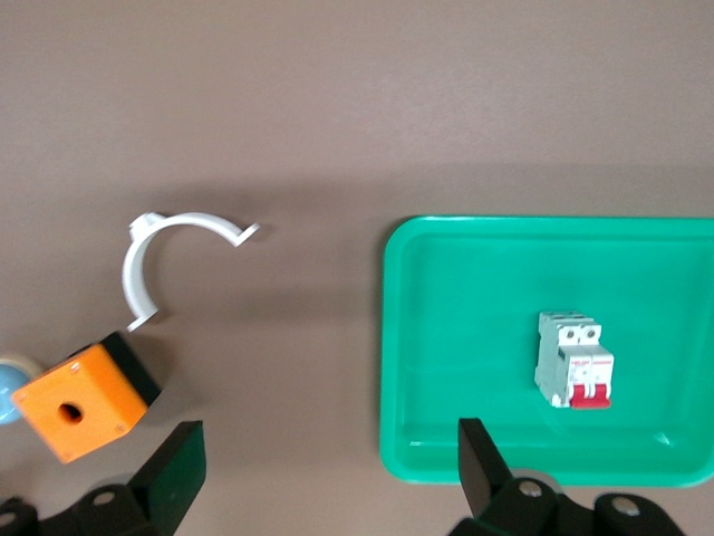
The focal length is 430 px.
With respect to the fingers, the circuit breaker @ column 575, row 360 is located on the right.
Aligning the TCP with the green tray @ column 469, row 336 requires a shift to the right.
Along the tool axis, the green tray @ column 469, row 336 sits beyond the tool tip by 9.5 inches.
